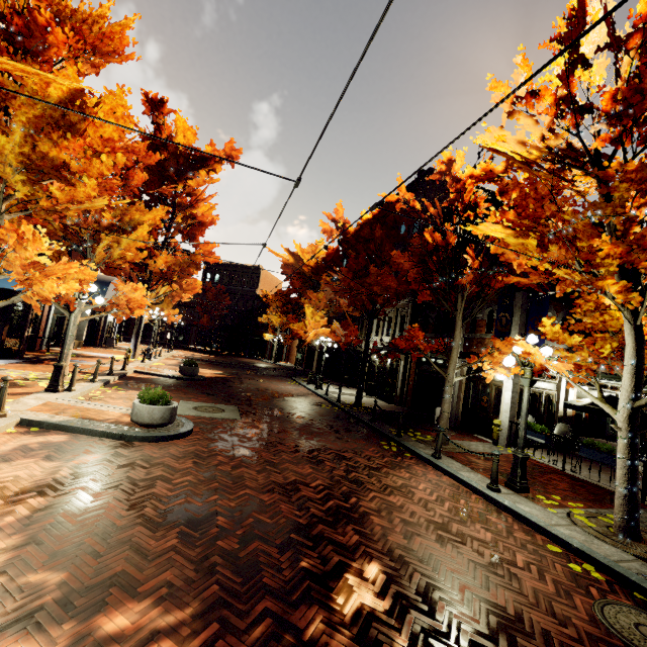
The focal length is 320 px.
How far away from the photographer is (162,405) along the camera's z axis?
8188mm

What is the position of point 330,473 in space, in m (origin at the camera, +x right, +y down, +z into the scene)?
(0.15, 3.32, 7.14)

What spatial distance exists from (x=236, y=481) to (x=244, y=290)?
4829 cm

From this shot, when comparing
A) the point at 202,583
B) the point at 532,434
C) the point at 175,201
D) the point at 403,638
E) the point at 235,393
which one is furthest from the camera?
the point at 175,201

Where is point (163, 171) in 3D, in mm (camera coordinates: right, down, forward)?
(-10463, -9935, 21125)

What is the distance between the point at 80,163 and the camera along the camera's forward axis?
719 centimetres

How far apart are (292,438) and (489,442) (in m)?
8.34

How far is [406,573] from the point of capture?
4145mm

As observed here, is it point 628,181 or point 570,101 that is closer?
point 628,181

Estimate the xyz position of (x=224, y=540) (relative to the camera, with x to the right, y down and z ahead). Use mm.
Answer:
(-1289, 2836, 4230)

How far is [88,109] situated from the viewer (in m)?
6.65

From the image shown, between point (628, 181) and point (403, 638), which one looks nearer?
point (403, 638)

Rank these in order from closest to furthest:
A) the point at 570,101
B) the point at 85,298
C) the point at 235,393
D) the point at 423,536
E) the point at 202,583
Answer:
the point at 202,583, the point at 423,536, the point at 570,101, the point at 85,298, the point at 235,393

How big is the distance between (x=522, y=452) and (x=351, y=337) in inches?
338

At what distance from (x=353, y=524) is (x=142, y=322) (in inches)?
819

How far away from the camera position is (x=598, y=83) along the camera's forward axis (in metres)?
6.38

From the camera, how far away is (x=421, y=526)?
5441 millimetres

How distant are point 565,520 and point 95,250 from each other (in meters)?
15.3

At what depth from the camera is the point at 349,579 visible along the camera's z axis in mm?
3863

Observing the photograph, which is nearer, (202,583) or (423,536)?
(202,583)

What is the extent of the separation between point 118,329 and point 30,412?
157 feet

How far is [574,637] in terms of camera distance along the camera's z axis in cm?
353

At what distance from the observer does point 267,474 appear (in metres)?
6.55
